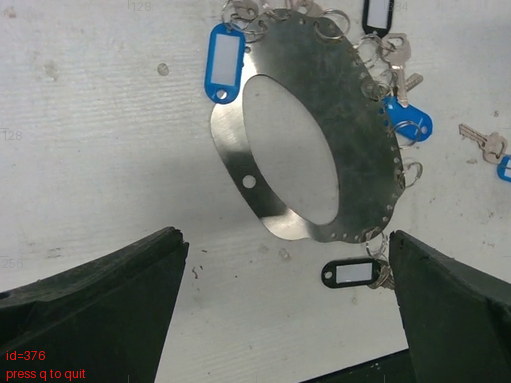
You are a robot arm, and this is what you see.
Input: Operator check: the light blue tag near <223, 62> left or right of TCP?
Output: Left
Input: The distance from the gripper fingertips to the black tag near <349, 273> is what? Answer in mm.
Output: 133 millimetres
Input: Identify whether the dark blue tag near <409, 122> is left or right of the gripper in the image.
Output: Right
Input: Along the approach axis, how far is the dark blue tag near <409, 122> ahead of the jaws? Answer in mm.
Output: 125 millimetres
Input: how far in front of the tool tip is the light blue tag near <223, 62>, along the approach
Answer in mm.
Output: 118 millimetres
